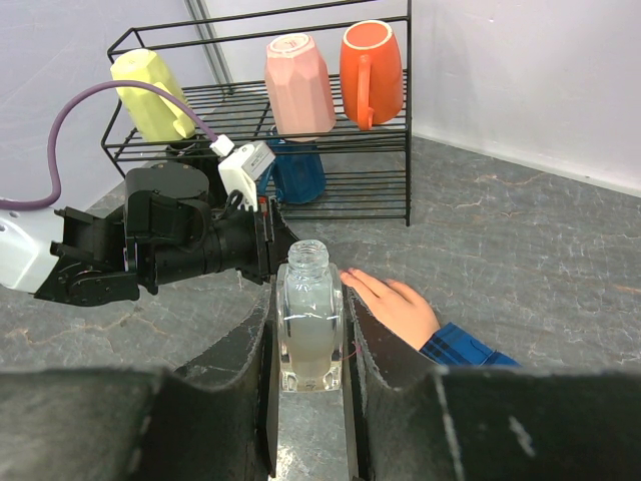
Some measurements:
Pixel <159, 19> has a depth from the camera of 789 mm.
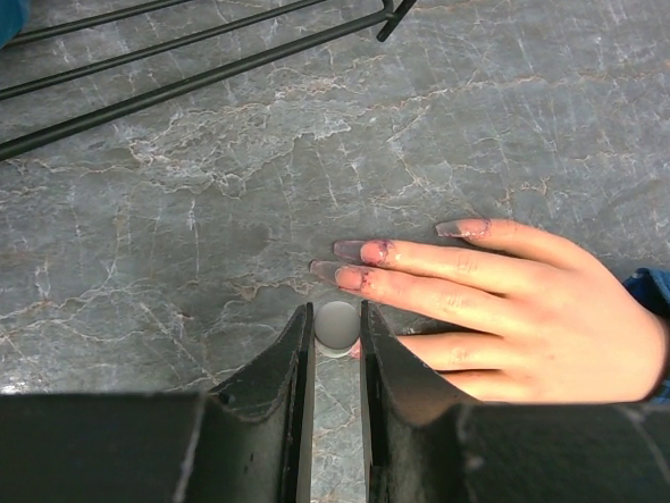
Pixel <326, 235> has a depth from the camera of 199 mm.
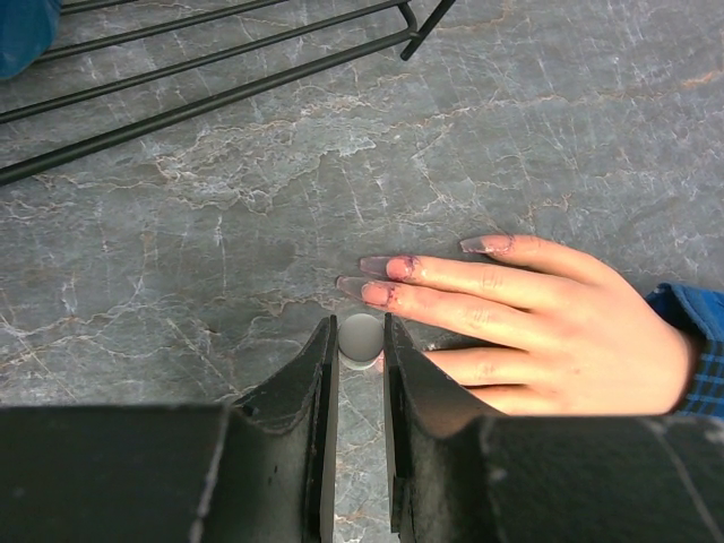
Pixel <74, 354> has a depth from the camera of 148 mm.
